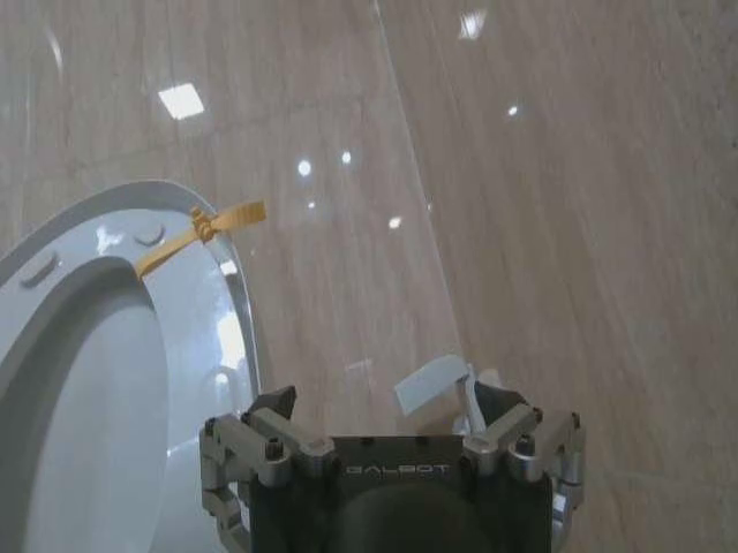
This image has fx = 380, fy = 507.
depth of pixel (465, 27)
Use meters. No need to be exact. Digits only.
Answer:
0.46
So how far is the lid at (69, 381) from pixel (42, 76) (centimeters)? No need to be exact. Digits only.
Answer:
66
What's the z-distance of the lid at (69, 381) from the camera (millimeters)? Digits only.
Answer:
378
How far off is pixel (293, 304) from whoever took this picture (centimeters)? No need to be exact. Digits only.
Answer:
68
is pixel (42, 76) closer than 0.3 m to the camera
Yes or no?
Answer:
No
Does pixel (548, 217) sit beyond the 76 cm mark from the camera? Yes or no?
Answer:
No
